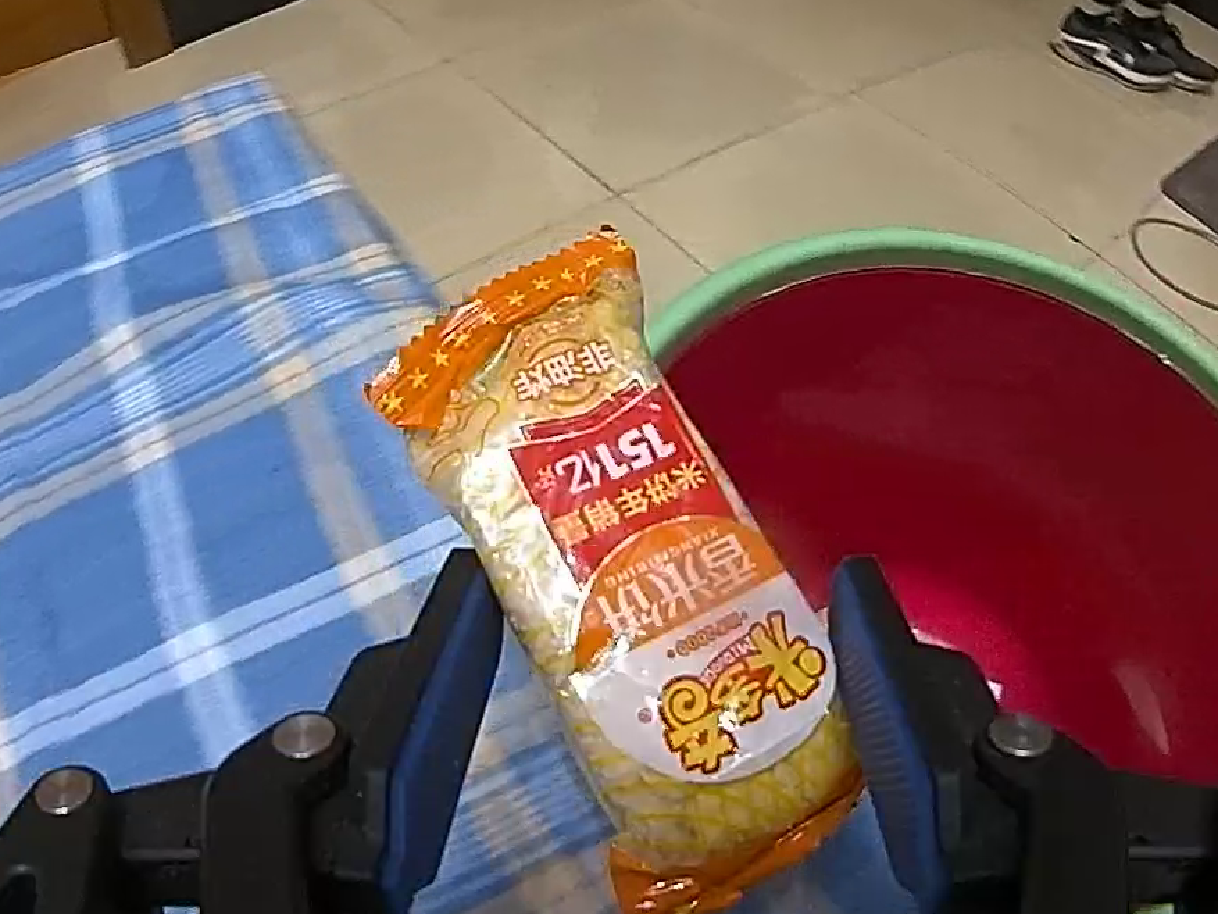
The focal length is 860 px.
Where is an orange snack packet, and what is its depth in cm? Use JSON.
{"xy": [681, 653], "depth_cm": 10.2}
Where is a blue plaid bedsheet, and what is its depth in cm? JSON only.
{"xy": [110, 491], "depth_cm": 19.1}
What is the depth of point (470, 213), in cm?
113.2
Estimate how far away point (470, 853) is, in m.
0.144
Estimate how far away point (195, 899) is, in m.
0.061
